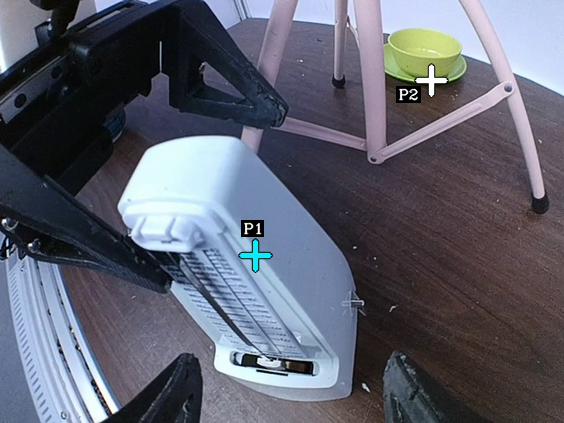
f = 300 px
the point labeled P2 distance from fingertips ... 429 millimetres
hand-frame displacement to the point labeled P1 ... left: 10 millimetres, up: 41 millimetres and forward: 10 millimetres
